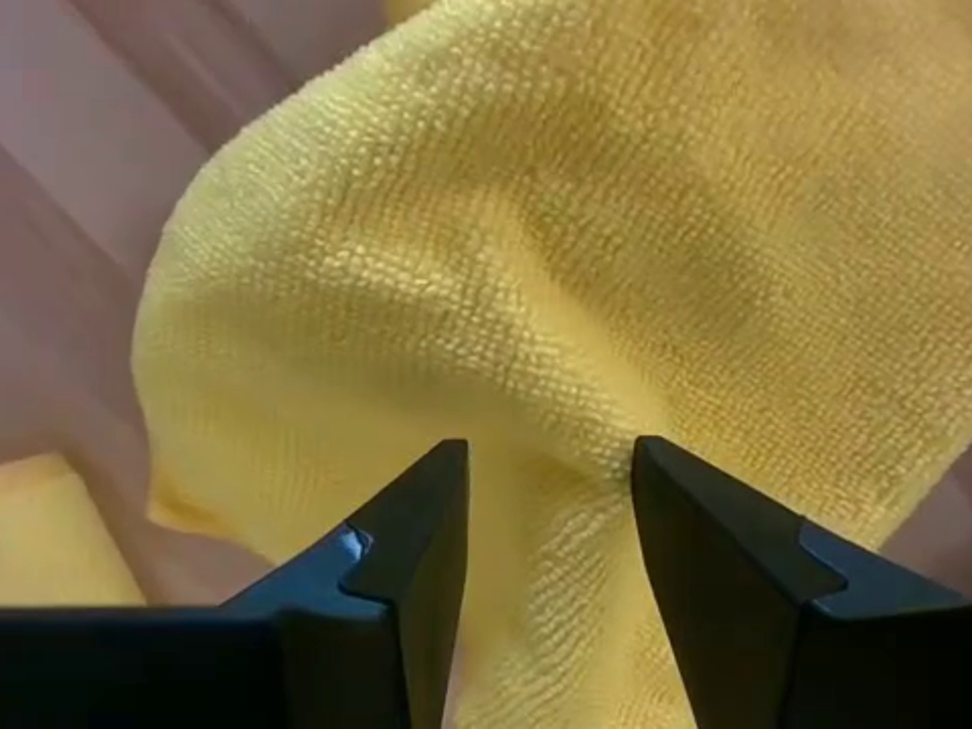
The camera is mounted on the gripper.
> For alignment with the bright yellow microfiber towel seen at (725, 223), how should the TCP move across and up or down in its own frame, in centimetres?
Right by 2.5 cm; up by 4.0 cm
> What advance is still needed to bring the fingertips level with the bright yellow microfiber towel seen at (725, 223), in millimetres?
10 mm
